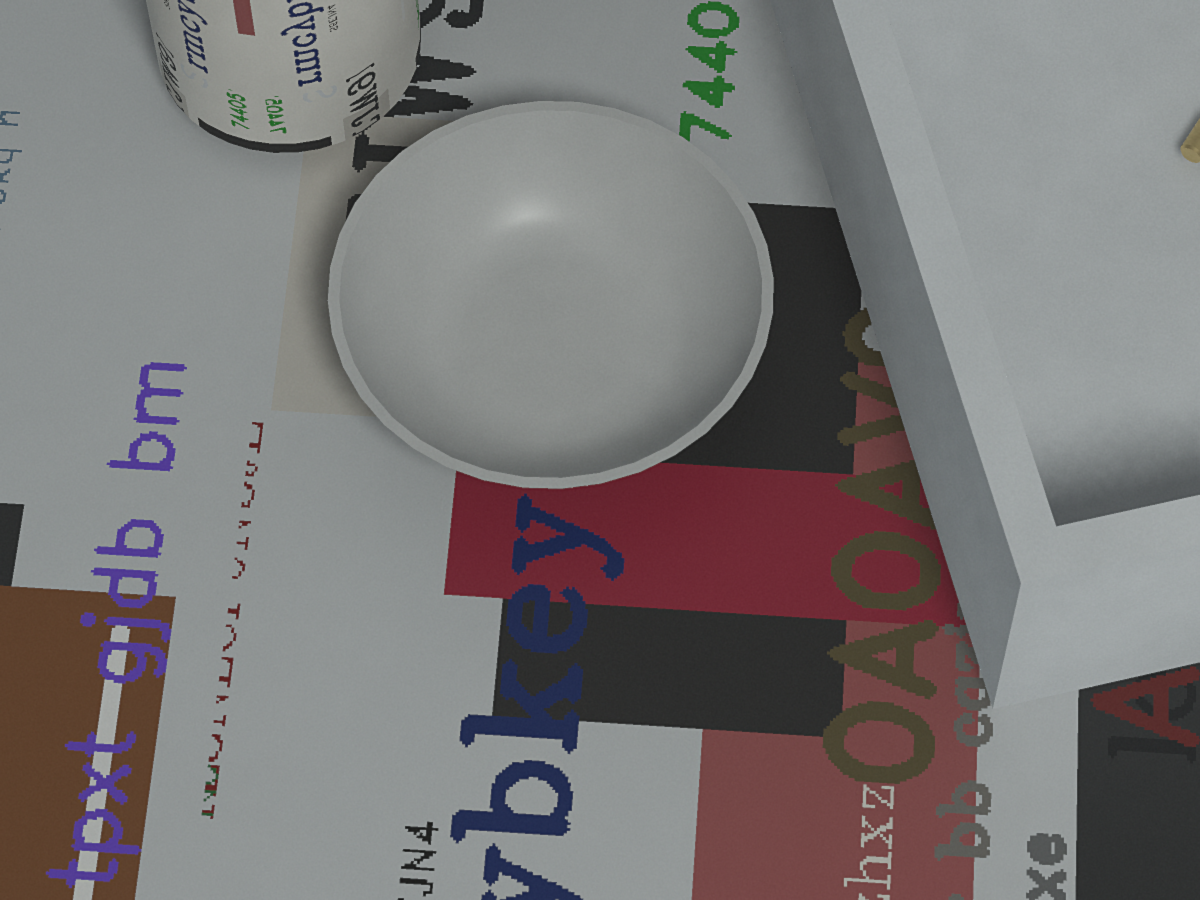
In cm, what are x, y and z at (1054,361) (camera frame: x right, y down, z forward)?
(12.1, -2.4, 99.6)

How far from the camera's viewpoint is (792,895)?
93.0cm

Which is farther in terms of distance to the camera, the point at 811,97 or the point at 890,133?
the point at 811,97

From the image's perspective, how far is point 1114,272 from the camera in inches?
39.69

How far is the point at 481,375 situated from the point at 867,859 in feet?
0.55

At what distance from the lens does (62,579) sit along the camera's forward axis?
971mm

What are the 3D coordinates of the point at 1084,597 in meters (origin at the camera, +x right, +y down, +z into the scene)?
(0.117, 0.036, 0.903)

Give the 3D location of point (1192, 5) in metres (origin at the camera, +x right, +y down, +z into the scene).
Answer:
(0.166, -0.124, 1.048)

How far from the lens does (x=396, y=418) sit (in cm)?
96.1

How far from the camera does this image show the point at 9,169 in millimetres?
1028

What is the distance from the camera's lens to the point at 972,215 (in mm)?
1017

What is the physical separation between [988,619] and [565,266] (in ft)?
0.52

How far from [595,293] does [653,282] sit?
0.02 meters

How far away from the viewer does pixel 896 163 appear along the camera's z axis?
94.0 cm

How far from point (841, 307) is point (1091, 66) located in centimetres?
10.4

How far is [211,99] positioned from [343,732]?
18.0 centimetres

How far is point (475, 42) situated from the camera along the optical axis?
3.433 feet

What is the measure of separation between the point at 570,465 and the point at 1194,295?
0.18 metres

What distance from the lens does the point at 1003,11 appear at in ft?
3.44

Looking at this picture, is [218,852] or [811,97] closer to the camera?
[218,852]
